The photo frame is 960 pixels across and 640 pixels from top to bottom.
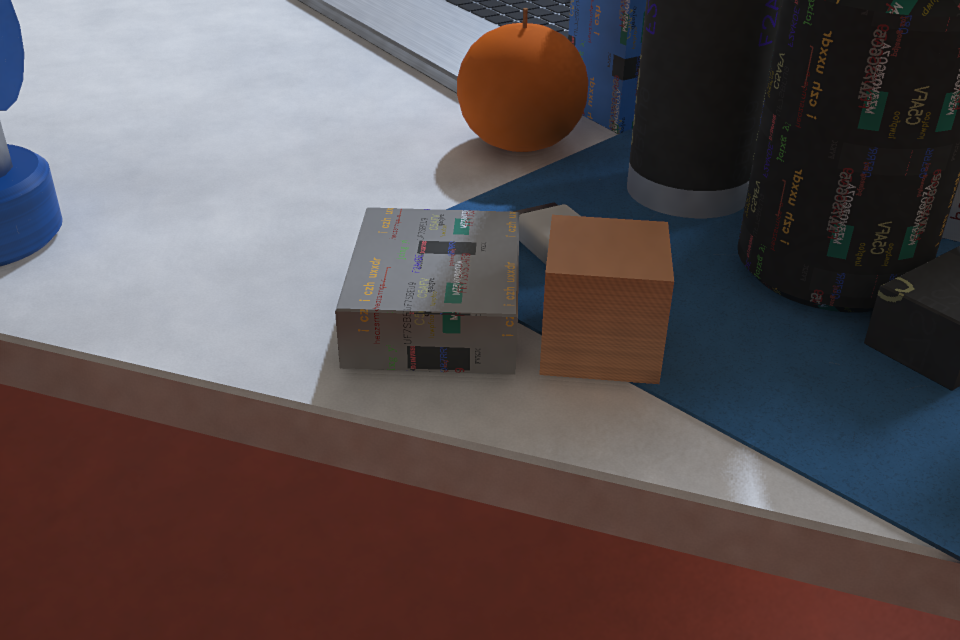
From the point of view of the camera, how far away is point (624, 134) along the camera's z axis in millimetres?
573

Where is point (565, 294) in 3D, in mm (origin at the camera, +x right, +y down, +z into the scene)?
(31, -9, 351)

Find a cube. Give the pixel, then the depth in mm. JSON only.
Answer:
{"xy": [606, 299], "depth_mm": 351}

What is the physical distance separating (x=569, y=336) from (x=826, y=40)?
0.14 m

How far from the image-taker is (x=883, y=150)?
1.202 ft

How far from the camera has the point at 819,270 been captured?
40.0 cm

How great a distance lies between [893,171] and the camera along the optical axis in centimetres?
37.0

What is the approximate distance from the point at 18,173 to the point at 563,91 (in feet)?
0.89

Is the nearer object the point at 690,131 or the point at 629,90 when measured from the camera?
the point at 690,131

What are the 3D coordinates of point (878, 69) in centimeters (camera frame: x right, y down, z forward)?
(14.5, -9.1, 35.1)

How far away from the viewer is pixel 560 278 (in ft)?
1.14

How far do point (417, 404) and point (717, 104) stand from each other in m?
0.21

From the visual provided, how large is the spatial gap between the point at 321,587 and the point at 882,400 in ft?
2.77

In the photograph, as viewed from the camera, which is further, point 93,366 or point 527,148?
point 527,148

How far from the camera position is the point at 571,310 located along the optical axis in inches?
13.97

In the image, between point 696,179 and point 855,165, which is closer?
point 855,165

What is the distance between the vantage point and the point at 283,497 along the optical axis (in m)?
1.21

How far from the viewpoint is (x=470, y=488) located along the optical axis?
1.154ft
